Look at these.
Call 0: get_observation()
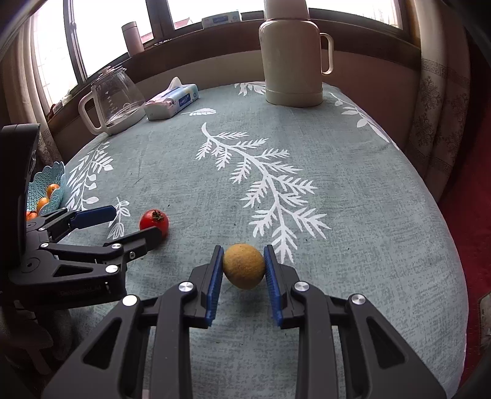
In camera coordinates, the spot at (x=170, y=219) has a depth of 178 mm.
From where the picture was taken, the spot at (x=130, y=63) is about 472 mm away.
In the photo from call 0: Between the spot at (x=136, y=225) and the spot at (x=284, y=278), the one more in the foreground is the spot at (x=284, y=278).
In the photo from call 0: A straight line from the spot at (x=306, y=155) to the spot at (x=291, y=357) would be 200 mm long.
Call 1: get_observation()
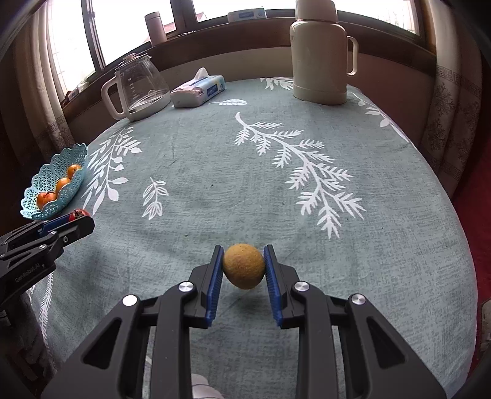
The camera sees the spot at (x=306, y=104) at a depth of 310 mm.
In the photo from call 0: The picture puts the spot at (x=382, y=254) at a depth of 113 mm.
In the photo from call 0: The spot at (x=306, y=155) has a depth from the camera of 210 mm.
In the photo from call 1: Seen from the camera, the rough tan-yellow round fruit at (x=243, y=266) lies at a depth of 102 mm.
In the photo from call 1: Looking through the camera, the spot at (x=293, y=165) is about 203 mm away.
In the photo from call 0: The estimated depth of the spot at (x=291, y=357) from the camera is 82 mm.
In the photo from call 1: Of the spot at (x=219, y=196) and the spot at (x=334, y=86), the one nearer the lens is the spot at (x=219, y=196).
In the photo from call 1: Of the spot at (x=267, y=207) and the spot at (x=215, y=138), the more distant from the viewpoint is the spot at (x=215, y=138).
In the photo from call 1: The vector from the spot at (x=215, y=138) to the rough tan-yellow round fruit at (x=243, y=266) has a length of 218 mm.
